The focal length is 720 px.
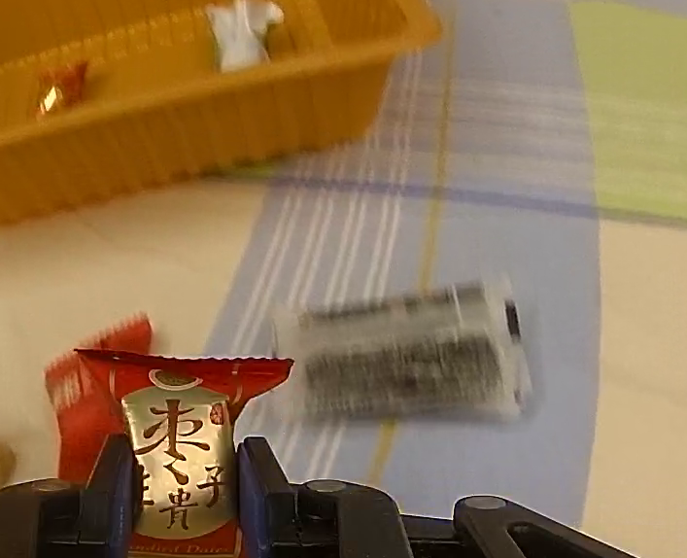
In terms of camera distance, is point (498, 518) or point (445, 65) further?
point (445, 65)

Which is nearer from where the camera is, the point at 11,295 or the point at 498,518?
the point at 498,518

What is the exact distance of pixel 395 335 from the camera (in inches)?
9.70

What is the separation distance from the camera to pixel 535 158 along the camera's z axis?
325 millimetres

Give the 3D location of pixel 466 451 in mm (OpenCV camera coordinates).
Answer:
(43, 57, 240)

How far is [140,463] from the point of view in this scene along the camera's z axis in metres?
0.126

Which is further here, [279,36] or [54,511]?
[279,36]

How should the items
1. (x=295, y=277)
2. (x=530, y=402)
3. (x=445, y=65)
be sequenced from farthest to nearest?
(x=445, y=65) → (x=295, y=277) → (x=530, y=402)

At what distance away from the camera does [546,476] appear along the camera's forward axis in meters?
0.231

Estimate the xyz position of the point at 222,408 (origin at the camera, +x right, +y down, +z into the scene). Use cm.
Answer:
(-2.3, 2.5, 13.5)

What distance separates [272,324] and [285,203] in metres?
0.066

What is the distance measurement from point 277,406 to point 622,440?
0.123 meters

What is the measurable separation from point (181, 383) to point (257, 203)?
0.191m

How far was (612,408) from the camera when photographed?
244mm

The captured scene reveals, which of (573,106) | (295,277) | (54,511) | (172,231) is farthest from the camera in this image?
(573,106)

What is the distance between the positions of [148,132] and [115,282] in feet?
0.216

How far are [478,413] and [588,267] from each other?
0.264 ft

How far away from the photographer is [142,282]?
0.986ft

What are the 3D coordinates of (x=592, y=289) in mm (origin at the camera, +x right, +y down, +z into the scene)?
(99, 4, 277)

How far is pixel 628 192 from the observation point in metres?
0.307

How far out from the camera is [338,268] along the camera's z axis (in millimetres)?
296

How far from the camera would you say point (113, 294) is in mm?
298

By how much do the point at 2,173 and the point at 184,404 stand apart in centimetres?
20.6
